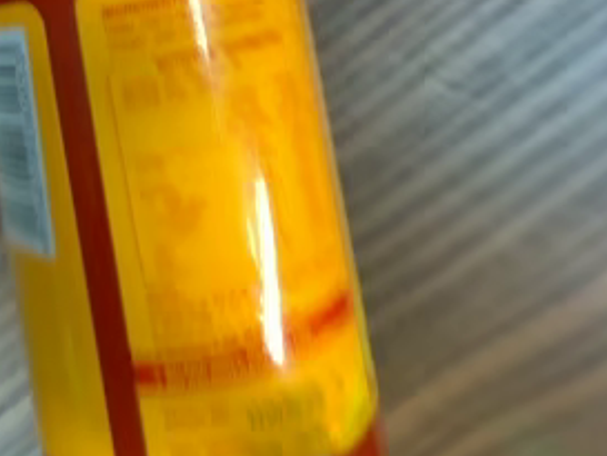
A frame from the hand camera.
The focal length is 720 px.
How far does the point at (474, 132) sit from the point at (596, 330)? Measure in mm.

About 75 mm apart.

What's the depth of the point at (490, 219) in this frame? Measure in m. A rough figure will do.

About 0.18 m from the camera.

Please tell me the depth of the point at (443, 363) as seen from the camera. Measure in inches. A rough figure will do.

8 in.

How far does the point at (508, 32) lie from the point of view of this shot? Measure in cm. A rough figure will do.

Approximately 16 cm.

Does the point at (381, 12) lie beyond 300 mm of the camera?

No.

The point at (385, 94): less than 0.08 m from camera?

No.

